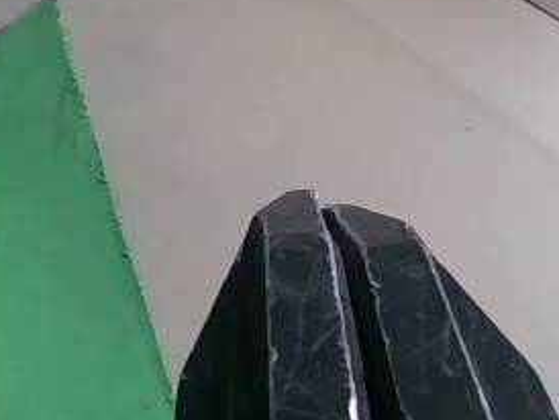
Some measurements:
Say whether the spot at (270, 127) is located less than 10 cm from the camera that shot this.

no

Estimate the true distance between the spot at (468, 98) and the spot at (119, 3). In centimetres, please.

~10.7 cm

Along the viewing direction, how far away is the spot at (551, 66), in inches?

~9.8 in

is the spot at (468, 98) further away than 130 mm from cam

yes

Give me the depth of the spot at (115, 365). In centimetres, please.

~15.9 cm

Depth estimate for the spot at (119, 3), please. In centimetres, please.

~23.4 cm

